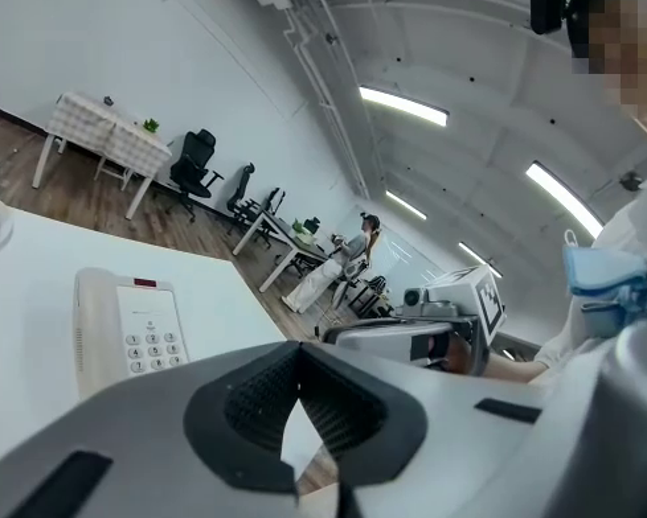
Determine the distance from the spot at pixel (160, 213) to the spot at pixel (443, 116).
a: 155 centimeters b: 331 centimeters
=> b
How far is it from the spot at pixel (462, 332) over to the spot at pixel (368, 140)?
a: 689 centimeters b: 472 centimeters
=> b
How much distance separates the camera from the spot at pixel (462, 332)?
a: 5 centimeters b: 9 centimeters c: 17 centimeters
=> c
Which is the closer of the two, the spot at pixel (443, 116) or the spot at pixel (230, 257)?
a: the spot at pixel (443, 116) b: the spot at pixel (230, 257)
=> a
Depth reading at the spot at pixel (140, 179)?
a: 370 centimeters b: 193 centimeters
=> b
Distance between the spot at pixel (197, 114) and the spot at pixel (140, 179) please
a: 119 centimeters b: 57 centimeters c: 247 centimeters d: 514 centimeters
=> a
